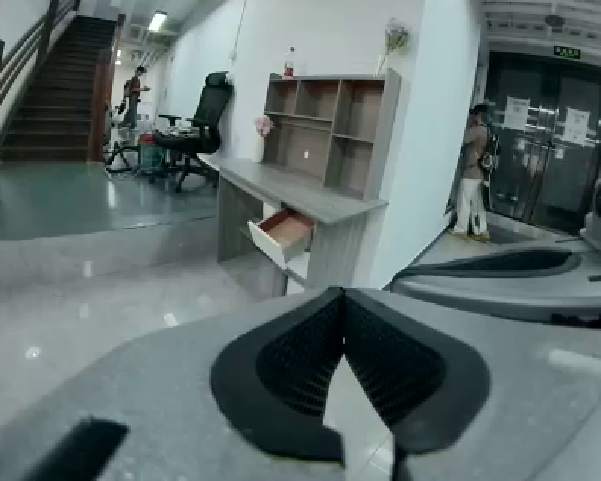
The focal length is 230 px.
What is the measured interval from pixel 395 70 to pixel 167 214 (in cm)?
167.8

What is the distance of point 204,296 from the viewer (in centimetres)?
137.0

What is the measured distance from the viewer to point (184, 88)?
2929 mm

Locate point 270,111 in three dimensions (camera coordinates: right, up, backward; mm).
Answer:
(-225, 842, -1375)

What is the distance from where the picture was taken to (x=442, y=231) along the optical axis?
234.7 cm

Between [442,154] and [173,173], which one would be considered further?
[173,173]

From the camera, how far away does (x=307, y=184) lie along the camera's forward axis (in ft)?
3.736

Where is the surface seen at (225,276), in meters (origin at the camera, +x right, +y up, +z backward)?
(-0.490, -0.247, -1.553)

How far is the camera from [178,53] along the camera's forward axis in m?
3.146

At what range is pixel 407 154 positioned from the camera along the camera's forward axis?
0.976 meters

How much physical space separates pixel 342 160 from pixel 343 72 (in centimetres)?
50.1

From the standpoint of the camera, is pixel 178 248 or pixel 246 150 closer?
pixel 178 248

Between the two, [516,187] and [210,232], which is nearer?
[210,232]

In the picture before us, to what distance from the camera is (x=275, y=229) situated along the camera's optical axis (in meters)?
0.978

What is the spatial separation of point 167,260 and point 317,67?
1.611m

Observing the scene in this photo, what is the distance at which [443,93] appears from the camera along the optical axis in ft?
3.367

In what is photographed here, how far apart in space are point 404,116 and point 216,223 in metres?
1.423

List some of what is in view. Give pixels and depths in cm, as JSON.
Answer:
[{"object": "black office chair", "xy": [195, 120], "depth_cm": 194.0}]
